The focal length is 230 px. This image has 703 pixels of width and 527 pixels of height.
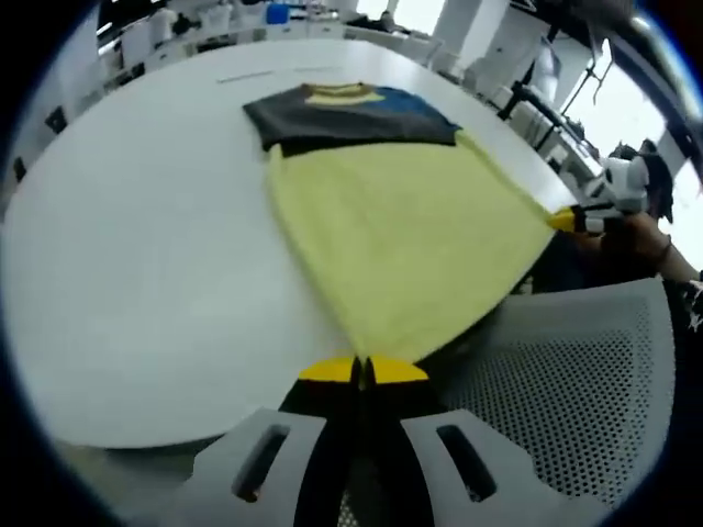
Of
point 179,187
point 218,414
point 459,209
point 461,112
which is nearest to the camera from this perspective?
point 218,414

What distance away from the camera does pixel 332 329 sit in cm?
15.2

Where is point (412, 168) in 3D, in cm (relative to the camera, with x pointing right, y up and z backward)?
(6.2, 10.6, -25.8)

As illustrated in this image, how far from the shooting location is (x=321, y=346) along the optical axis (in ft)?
0.475

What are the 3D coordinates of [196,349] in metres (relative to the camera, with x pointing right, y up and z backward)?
(-0.111, -0.062, -0.121)

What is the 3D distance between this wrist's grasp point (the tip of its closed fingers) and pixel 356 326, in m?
0.019

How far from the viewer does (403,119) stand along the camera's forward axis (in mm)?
312

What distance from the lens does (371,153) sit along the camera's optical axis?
0.839 ft

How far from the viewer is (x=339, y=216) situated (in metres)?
0.196

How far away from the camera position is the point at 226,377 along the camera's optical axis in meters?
0.119

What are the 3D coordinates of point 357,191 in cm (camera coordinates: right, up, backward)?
(-0.2, 6.3, -21.7)

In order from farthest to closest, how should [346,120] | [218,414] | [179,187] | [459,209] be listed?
[346,120] > [459,209] > [179,187] > [218,414]

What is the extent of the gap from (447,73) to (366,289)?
3.793m

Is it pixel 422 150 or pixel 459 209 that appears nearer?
pixel 459 209

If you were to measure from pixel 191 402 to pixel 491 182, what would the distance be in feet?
1.364

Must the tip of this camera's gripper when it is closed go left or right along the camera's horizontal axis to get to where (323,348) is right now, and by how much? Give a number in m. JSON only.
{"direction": "left", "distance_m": 0.021}

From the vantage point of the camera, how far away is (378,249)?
0.589 ft

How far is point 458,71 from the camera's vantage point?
2492mm

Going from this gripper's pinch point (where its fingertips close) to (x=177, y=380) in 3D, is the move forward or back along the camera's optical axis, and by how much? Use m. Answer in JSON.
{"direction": "back", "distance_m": 0.019}

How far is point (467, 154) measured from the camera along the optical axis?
31.9 cm

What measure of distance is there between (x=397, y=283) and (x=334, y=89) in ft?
1.212

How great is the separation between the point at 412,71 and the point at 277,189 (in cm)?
70.1

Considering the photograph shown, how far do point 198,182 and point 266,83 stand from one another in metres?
0.291

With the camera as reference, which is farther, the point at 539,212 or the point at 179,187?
the point at 539,212

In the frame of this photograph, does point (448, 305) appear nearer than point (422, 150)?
Yes

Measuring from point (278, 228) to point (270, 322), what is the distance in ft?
0.249

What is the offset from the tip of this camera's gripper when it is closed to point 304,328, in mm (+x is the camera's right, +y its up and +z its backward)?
(-34, 3, -24)
